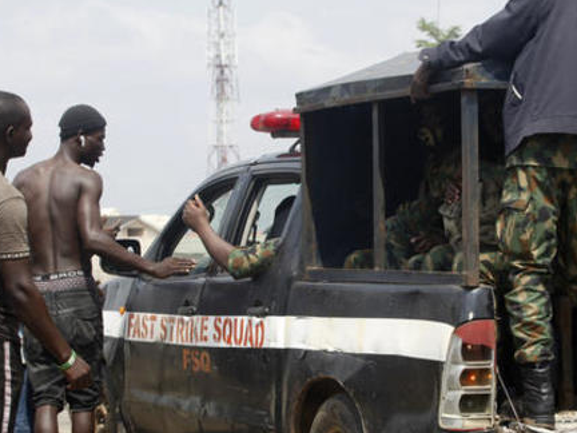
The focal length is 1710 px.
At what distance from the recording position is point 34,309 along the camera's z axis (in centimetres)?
636

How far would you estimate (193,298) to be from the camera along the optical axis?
352 inches

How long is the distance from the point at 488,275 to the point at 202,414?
7.53 ft

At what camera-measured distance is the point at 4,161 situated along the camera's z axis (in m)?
6.78

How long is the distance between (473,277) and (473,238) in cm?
16

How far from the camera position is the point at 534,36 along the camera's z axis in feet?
22.9

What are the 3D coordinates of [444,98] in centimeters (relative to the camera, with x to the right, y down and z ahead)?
(71, -54, 782)

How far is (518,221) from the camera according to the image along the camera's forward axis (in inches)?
274

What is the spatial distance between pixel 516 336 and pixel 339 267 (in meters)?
1.32

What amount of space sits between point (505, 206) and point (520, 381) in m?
0.74

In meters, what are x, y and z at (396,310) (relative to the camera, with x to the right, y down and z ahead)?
(0.45, 0.39, 7.13)

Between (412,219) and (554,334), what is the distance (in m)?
0.94

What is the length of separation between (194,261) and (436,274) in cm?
237

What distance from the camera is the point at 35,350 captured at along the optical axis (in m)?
8.96

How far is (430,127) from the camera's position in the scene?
7.96 m

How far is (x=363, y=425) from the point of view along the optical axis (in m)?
7.27

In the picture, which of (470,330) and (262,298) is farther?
(262,298)

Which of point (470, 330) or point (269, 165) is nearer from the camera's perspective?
point (470, 330)

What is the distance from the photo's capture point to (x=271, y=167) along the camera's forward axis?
8938mm

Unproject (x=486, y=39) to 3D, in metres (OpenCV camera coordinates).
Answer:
(0.81, -0.72, 6.99)
